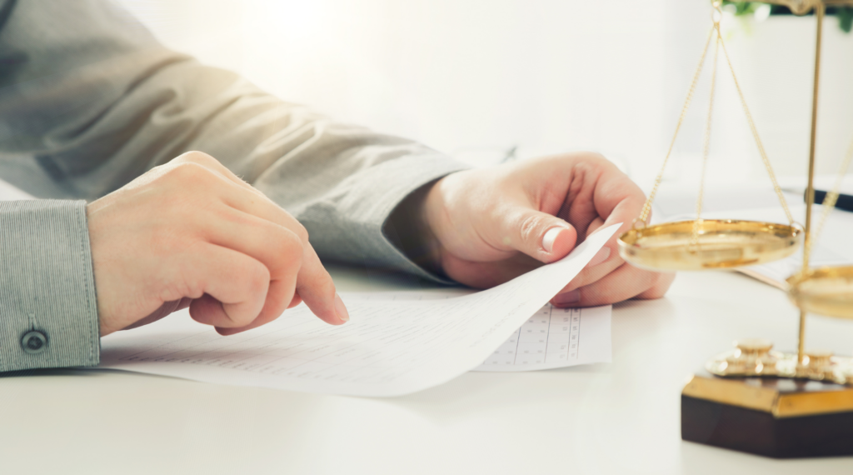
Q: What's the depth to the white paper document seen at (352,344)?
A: The white paper document seen at (352,344) sits about 33.3 centimetres away.
